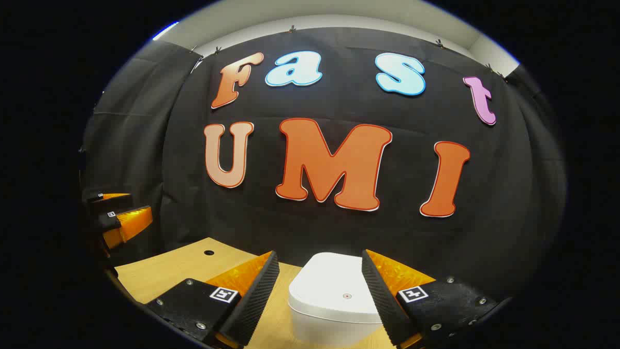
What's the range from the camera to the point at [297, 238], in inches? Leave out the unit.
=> 23.2
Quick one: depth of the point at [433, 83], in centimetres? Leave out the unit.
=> 40.8
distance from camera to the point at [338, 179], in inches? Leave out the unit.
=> 20.7
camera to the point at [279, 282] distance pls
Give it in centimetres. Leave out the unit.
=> 48.4
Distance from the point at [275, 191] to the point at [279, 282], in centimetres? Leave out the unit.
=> 39.4
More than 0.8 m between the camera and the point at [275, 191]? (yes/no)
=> no
